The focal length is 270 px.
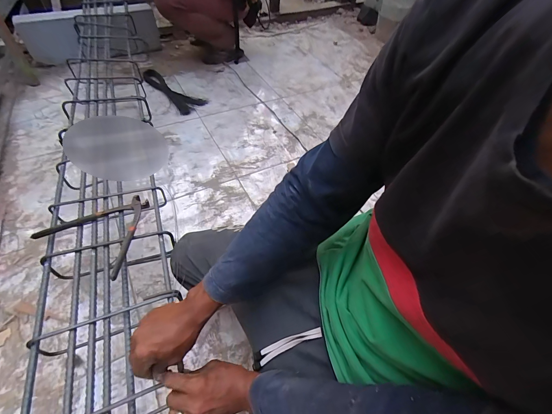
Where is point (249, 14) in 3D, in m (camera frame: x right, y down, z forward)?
(-0.137, -0.983, 1.403)

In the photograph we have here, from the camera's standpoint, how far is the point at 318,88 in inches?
54.84

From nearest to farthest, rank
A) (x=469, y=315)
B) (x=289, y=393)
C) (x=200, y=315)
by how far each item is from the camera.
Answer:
(x=469, y=315) → (x=289, y=393) → (x=200, y=315)

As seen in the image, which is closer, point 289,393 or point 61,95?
point 289,393

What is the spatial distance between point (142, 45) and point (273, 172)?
103.3cm

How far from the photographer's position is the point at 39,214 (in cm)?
83.4

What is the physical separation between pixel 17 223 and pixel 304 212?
0.919 meters

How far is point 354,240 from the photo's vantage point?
0.432 metres

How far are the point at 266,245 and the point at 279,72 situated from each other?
52.58 inches

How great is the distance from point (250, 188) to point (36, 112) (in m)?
1.013

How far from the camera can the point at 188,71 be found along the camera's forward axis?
1.419 meters

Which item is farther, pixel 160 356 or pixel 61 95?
pixel 61 95

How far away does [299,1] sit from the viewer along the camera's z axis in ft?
7.101

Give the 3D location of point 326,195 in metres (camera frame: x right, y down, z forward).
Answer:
(0.062, -0.015, 0.340)

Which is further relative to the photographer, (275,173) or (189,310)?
(275,173)

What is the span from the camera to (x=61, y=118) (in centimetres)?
112.6

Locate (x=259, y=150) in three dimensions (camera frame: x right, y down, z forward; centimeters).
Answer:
(-6.4, -22.0, 107.5)

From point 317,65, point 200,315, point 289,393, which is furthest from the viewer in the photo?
point 317,65

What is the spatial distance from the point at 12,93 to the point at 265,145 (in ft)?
3.806

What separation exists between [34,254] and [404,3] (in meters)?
2.085

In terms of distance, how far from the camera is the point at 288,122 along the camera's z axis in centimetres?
120.8

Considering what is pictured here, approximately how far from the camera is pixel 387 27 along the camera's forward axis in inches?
63.70

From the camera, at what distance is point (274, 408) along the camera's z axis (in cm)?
33.9
